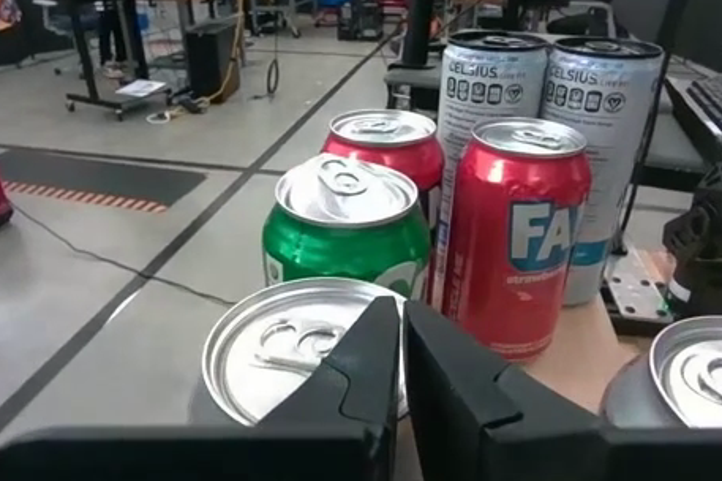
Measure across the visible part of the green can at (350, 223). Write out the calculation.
Real size ≈ 5.7 cm
Endpoints: (268, 216), (427, 230)
Apparent size = √((427 − 268)² + (230 − 216)²) = 160 px
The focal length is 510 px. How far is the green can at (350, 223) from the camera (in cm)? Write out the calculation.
Distance from the camera = focal length × real size / apparent size = 510 × 5.7 / 160 = 18.2 cm
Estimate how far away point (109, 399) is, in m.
1.512
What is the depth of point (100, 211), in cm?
251.4
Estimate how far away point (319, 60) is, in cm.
525.5
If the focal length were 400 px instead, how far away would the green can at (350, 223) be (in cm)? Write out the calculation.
Distance from the camera = focal length × real size / apparent size = 400 × 5.7 / 160 = 14.2 cm
